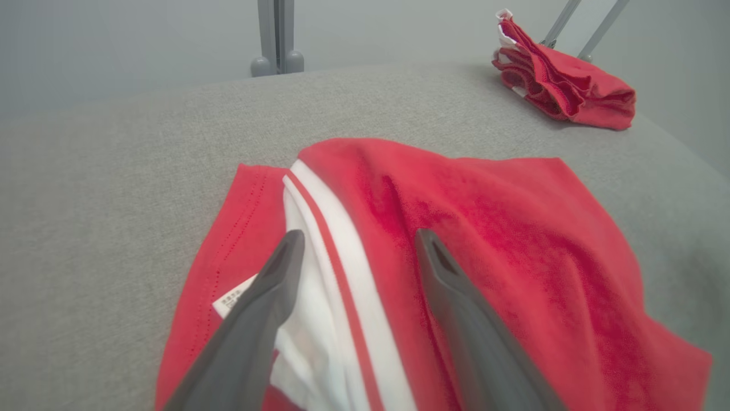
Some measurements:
Please tell me the depth of the surface at (515, 35) as seen from the camera. A rough figure will do.
Answer: 33 centimetres
For this image, is the surface at (67, 186) less than 10 centimetres away from the camera? Answer yes or no.
Answer: no
The surface at (308, 151): more than 20 centimetres from the lens or not? Answer yes or no.
Answer: no
